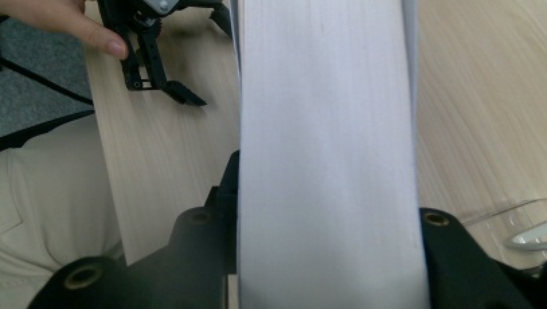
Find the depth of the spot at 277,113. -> 7.3 centimetres
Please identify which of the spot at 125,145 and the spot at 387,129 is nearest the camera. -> the spot at 387,129
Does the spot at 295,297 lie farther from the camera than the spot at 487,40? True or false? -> false
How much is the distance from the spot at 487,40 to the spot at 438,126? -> 12.6 centimetres
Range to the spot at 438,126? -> 30.7 centimetres
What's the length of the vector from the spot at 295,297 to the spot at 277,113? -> 4.3 centimetres
